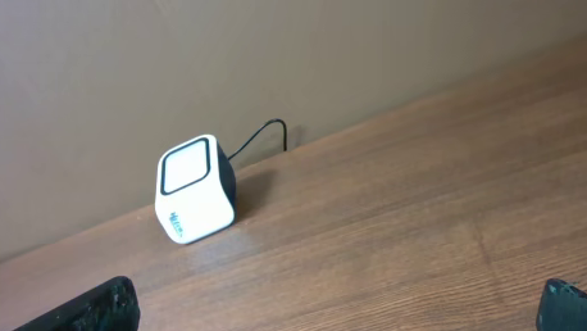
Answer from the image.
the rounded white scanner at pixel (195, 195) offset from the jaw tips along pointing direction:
357 millimeters
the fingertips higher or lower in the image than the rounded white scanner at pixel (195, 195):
Lower
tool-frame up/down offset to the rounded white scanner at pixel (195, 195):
Down by 192 millimeters
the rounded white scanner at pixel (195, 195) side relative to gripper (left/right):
Left
